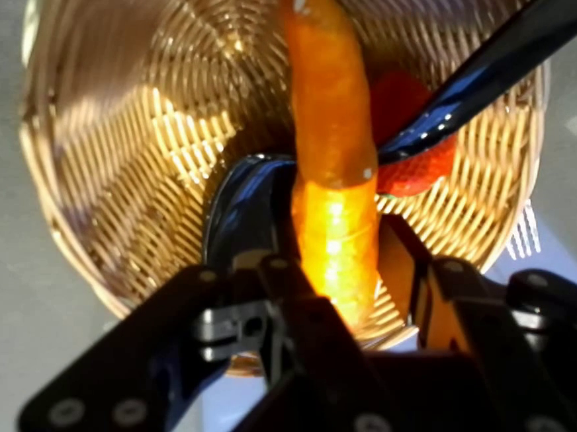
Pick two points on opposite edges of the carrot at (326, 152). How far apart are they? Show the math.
Real size ≈ 2.5 cm
Endpoints: (296, 154), (375, 149)
Size in the image = √((375 - 296)² + (154 - 149)²) = 79 px
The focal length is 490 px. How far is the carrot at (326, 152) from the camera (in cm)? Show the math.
Distance = focal length × real size / size in the image = 490 × 2.5 / 79 = 15.5 cm
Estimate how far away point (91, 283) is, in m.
0.151
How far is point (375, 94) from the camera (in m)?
0.177
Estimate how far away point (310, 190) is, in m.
0.152
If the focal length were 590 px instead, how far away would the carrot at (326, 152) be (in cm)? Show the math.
Distance = focal length × real size / size in the image = 590 × 2.5 / 79 = 18.7 cm
